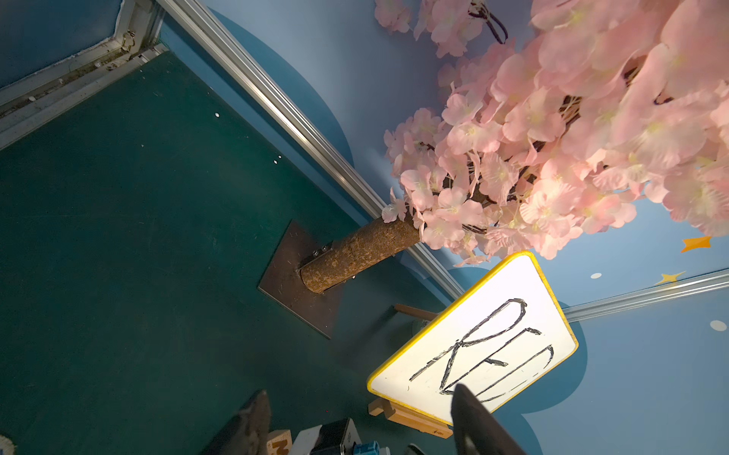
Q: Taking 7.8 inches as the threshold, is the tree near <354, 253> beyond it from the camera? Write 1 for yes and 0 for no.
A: 1
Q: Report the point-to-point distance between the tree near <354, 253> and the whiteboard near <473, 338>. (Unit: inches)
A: 8.1 inches
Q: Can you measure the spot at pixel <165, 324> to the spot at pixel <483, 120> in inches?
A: 13.2 inches
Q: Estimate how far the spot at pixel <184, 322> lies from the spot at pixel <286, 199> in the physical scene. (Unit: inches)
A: 9.4 inches
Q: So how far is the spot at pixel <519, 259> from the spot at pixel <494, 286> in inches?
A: 1.7 inches
